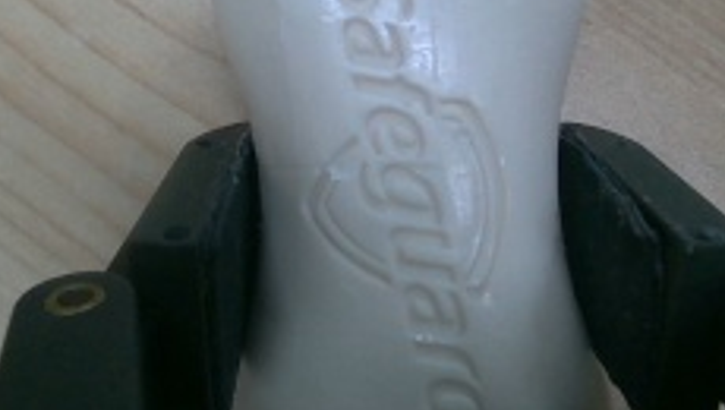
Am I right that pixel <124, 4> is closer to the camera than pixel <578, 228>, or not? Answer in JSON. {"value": false}
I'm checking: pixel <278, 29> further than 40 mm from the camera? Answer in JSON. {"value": true}
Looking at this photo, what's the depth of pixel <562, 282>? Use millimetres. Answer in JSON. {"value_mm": 78}
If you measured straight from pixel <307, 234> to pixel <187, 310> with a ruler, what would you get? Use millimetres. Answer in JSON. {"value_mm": 15}
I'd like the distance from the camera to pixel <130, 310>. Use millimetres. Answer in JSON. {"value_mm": 63}
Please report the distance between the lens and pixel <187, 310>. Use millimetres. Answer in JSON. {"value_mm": 67}
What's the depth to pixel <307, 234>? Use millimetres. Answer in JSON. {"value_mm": 73}
